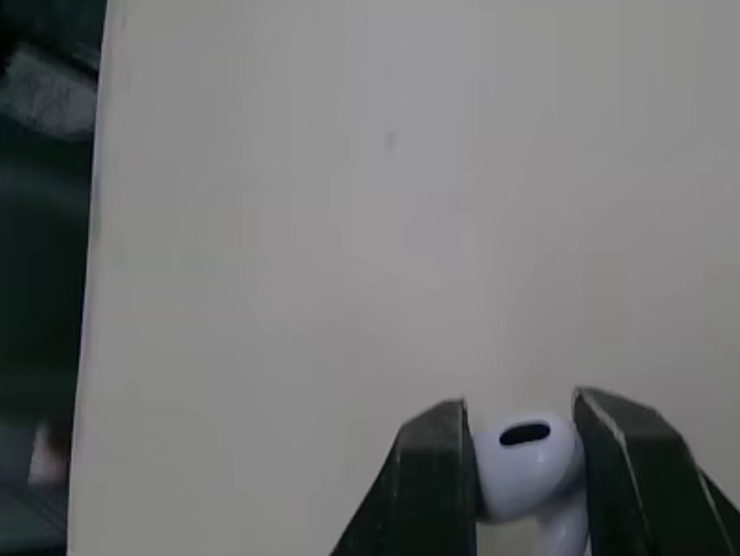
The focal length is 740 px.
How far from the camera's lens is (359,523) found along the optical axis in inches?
2.85

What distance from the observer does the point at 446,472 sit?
73mm

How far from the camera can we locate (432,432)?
8.0 centimetres

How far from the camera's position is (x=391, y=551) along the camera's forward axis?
0.066m

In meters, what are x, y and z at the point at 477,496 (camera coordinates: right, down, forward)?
(0.013, 0.026, 0.084)

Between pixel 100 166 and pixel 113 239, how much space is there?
1.6cm

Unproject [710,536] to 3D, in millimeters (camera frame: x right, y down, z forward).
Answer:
(31, 24, 62)

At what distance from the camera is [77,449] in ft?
0.486

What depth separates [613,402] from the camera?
0.086 meters

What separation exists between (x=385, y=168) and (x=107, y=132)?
0.058m

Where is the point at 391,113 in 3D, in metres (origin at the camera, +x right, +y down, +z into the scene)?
(0.004, -0.031, 0.145)

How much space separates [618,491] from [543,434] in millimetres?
17

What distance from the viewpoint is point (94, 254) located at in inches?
6.01

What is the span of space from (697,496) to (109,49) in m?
0.144

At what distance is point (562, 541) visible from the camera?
8.4 centimetres

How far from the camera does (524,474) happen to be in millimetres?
84
